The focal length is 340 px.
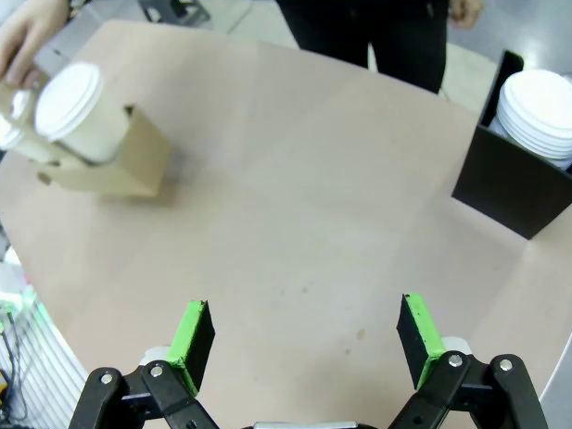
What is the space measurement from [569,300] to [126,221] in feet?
1.993

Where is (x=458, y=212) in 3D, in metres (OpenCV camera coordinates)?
(0.197, -0.003, 0.353)

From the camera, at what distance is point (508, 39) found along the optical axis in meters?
1.274

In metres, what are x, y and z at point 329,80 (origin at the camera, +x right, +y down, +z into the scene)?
(0.064, -0.198, 0.469)

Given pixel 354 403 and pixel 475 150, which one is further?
pixel 354 403

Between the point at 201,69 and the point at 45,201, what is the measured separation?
1.344 ft

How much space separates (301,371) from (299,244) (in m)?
0.145

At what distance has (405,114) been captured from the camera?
0.415 meters

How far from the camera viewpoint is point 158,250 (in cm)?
44.3

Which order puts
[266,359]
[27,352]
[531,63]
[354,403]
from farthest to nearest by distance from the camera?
[531,63], [27,352], [266,359], [354,403]

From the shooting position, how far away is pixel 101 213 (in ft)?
1.652

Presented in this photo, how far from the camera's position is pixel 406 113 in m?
0.416

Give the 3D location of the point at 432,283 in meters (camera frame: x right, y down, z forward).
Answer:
(0.157, 0.073, 0.334)

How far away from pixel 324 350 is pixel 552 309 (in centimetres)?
26.6

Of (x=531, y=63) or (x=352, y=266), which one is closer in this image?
(x=352, y=266)

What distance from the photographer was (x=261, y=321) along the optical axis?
370 millimetres

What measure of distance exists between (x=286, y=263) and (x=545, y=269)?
0.306 metres

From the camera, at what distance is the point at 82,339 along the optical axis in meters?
0.431

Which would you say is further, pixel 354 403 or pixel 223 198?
pixel 223 198

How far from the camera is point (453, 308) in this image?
0.319 m

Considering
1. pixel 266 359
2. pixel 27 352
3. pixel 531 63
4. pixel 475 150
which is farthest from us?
pixel 531 63

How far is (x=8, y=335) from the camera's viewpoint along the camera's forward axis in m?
0.625

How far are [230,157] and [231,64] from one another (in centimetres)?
19.5
